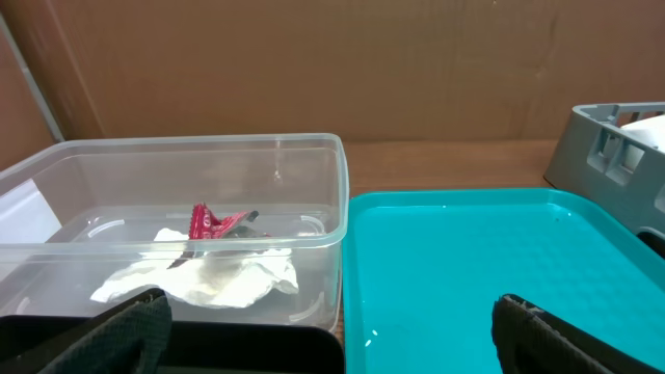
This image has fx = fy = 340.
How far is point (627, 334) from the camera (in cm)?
26.6
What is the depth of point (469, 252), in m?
0.352
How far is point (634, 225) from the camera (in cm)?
34.8
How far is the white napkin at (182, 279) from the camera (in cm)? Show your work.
True size ~ 14.3 cm
Endpoints: (105, 282), (295, 277)
Size in pixels = sqrt((295 - 105)**2 + (282 - 277)**2) = 190 px
Distance = focal length * true size / size in pixels = 340 * 14.3 / 190 = 25.6 cm
